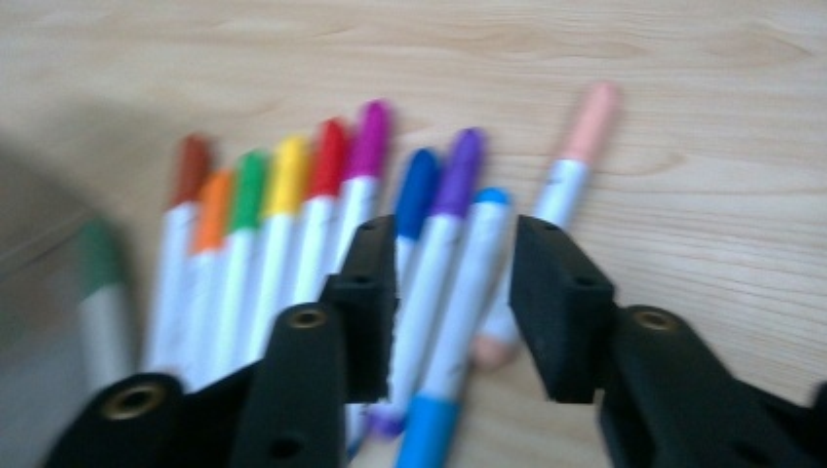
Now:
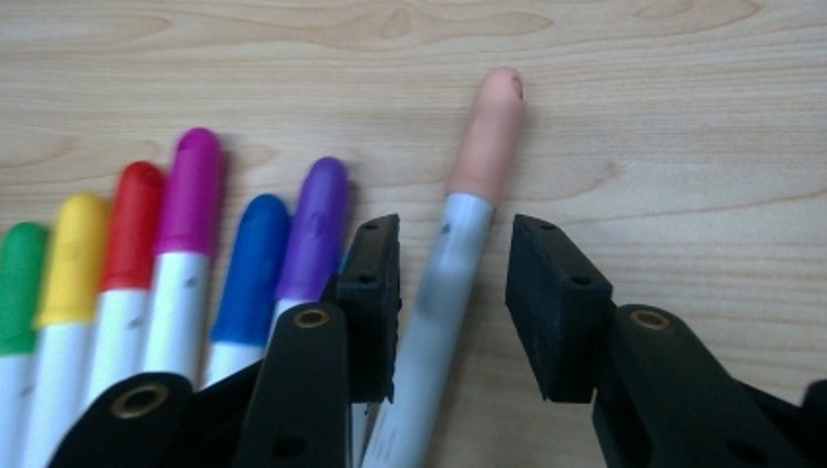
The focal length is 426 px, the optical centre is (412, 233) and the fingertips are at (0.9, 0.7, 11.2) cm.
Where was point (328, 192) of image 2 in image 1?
[472, 151]
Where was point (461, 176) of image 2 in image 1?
[565, 153]
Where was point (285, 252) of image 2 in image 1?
[434, 190]
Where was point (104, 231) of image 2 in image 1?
[306, 161]
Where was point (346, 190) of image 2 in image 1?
[479, 154]
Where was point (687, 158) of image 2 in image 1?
[737, 157]
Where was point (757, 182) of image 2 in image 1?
[789, 177]
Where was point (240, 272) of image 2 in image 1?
[406, 198]
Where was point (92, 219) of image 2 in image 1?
[301, 152]
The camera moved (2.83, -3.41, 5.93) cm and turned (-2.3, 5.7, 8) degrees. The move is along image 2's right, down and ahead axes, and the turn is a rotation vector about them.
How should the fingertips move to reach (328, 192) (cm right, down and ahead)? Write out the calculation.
Same point in image 1: (472, 151)
Lens distortion: small
With the camera's turn undone = (472, 151) rotated by (2.3, -5.7, -8) degrees = (417, 129)
Shift in x = 417 - 328 = 89 px
Pixels from centre = 417 - 412 = 5 px
Depth = (focal length · move right - pixels from centre · move ahead) / shift = (426 · 2.83 - 5 · 5.93) / 89 = (1205.58 - 29.65) / 89 = 1175.93 / 89 = 13.2 cm
Right of the camera = (x - centre x) · depth / focal length = (328 - 412) · 13.2 / 426 = -2.6 cm
Down from the camera = (y - centre y) · depth / focal length = (192 - 233) · 13.2 / 426 = -1.3 cm
From the fingertips = (right, down, depth) - fingertips = (-2.6, -1.3, 13.2) - (0.9, 0.7, 11.2) = (-3.5, -2.0, 2.0) cm
Would closing now pinch that exact spot? no
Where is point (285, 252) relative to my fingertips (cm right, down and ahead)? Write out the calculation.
Same point in image 1: (434, 190)
Lens distortion: small
With the camera's turn undone = (434, 190) rotated by (2.3, -5.7, -8) degrees = (384, 173)
Shift in x = 384 - 285 = 99 px
Pixels from centre = 384 - 412 = -28 px
Depth = (focal length · move right - pixels from centre · move ahead) / shift = (426 · 2.83 - (-28) · 5.93) / 99 = (1205.58 - (-166.04)) / 99 = 1371.62 / 99 = 13.9 cm
Right of the camera = (x - centre x) · depth / focal length = (285 - 412) · 13.9 / 426 = -4.1 cm
Down from the camera = (y - centre y) · depth / focal length = (252 - 233) · 13.9 / 426 = 0.6 cm
From the fingertips = (right, down, depth) - fingertips = (-4.1, 0.6, 13.9) - (0.9, 0.7, 11.2) = (-5.0, -0.1, 2.7) cm
Would closing now pinch that exact spot? no
